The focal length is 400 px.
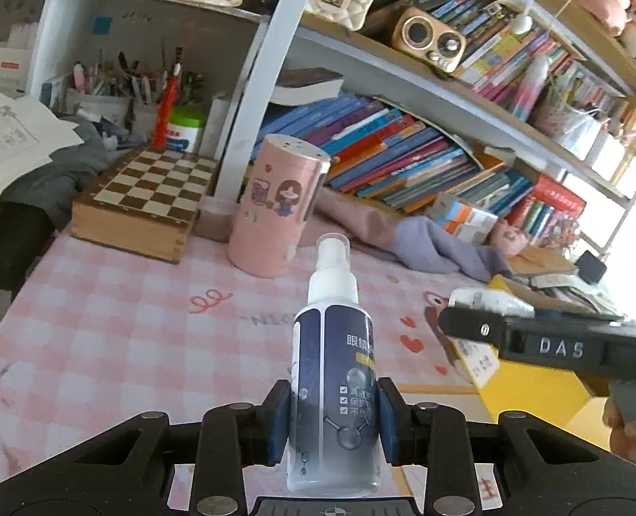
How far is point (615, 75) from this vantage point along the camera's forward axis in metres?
0.73

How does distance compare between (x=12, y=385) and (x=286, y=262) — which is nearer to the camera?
(x=12, y=385)

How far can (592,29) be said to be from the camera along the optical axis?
0.60 m

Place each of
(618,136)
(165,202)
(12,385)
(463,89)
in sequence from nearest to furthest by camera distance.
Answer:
1. (12,385)
2. (165,202)
3. (463,89)
4. (618,136)

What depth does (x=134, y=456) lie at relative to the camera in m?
0.07

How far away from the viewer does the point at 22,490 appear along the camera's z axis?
51 millimetres

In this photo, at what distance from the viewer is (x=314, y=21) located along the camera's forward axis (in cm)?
56.5

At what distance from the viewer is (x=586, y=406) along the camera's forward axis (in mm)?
309

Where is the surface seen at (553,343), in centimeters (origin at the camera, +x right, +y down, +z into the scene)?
(10.6, 3.7, 15.7)

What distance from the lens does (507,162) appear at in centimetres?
89.7

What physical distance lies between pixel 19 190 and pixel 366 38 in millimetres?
546

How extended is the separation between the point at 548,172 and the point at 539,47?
1.702 feet

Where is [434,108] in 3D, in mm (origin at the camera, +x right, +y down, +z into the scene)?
(273, -361, 891)

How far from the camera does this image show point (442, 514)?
54mm

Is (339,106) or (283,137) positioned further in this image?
(339,106)

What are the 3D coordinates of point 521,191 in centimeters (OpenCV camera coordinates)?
(47.9, -16.6, 86.4)

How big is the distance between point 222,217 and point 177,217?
123mm

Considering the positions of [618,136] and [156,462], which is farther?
[618,136]

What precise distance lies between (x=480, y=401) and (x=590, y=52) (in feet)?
2.71

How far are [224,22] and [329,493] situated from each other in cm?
89.8

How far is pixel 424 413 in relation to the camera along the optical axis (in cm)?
9.7

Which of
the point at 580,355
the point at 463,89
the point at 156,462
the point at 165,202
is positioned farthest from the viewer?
the point at 463,89

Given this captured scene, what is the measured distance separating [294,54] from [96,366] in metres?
0.76
